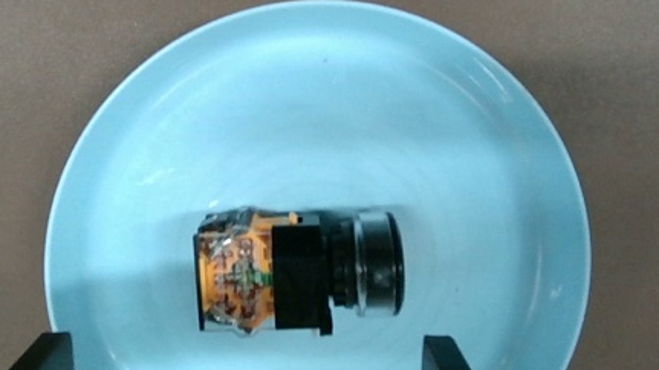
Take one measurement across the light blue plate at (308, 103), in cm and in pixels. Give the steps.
Actual span ≈ 18.4 cm
Edges: (46, 252), (589, 252)
Apparent span = 589 - 46 = 543 px
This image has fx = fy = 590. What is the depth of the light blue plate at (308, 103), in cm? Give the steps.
Distance from the camera = focal length · actual span / apparent span = 590 · 18.4 / 543 = 20.0 cm
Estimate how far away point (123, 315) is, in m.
0.212
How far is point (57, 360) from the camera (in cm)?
14.1
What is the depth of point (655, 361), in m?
0.231
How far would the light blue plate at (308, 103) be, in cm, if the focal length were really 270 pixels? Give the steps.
Distance from the camera = focal length · actual span / apparent span = 270 · 18.4 / 543 = 9.1 cm
